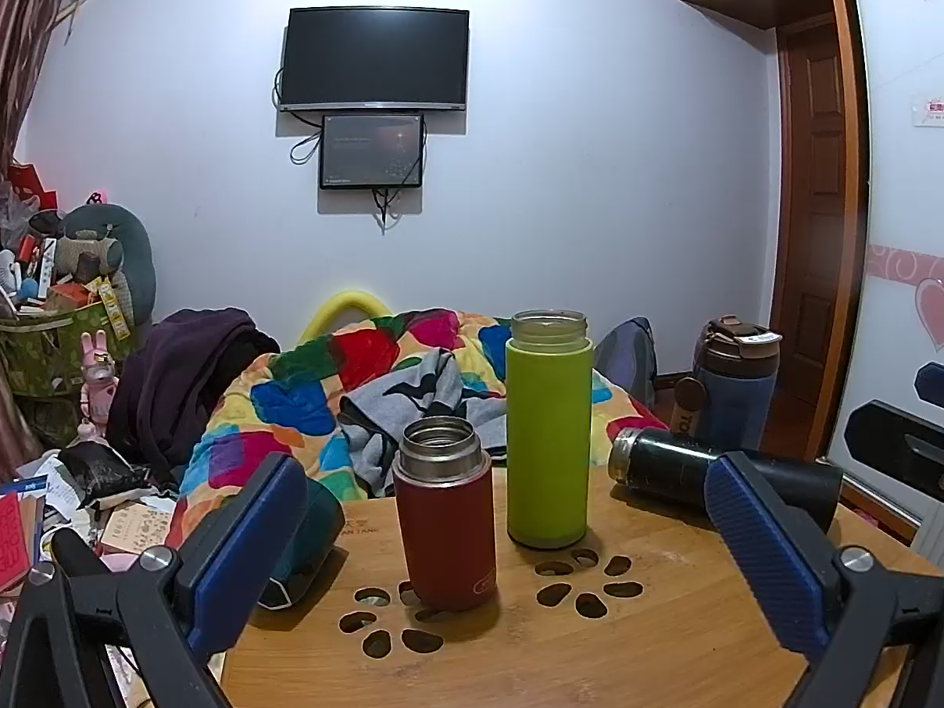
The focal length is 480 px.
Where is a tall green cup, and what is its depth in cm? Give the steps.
Position in the image: (548, 348)
Endpoints: (507, 429), (589, 429)
Size in the image = 589 - 507 = 82 px
True size ≈ 5.9 cm
Distance = focal length * true size / size in the image = 480 * 5.9 / 82 = 34.5 cm
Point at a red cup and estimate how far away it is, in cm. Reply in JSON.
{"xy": [444, 486], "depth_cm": 25.7}
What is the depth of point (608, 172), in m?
2.099
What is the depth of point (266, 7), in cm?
149.4
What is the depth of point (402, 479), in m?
0.264
